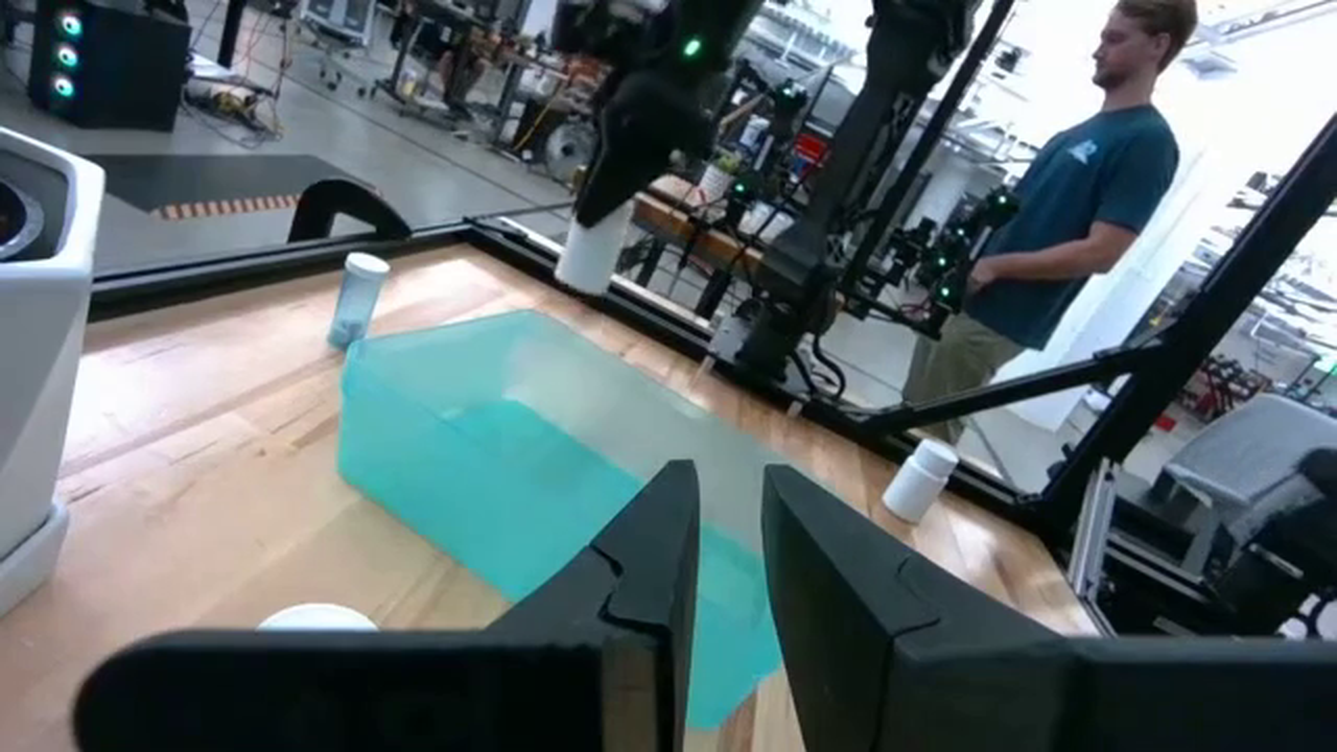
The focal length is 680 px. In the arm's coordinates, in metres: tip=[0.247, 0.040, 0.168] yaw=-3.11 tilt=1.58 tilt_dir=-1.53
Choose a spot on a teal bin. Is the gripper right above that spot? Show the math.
Teal bin: at (732, 565)
Going straight down, the gripper lands: below the picture
Error right in the picture ≈ 0.105 m
Error up in the picture ≈ 0.274 m
Picture right, in the arm's axes = (cos(yaw), sin(yaw)) = (cos(-3.11), sin(-3.11)) = (-1.000, -0.032)
Picture up, in the arm's axes = (-sin(yaw), cos(yaw)) = (0.032, -1.000)
Move = error right * picture right + error up * picture up = 0.105 * (-1.000, -0.032) + 0.274 * (0.032, -1.000) = (-0.096, -0.277) m
Target = tip + move = (0.247, 0.040) + (-0.096, -0.277) = (0.151, -0.237) m
Distance to move = sqrt((-0.096)^2 + (-0.277)^2) = 0.293 m
Lined up (within 0.02 m)? 0.293 >= 0.02, so no
